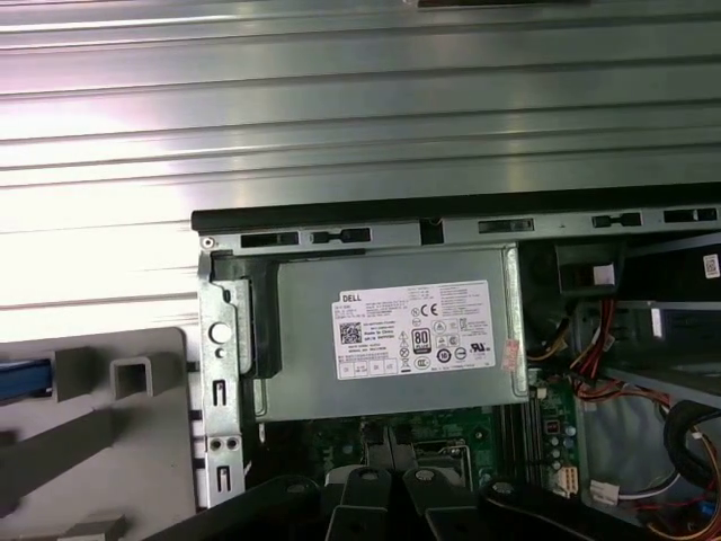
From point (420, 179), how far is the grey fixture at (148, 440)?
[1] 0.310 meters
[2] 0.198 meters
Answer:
[1]
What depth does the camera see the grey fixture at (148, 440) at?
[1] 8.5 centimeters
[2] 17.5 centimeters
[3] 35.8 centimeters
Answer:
[3]
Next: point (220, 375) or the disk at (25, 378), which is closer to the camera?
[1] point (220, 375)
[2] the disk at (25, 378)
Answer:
[1]
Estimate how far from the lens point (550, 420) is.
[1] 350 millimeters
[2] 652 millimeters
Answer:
[1]
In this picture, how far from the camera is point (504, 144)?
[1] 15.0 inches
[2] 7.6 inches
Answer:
[1]
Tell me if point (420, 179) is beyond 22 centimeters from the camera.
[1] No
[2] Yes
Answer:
[2]
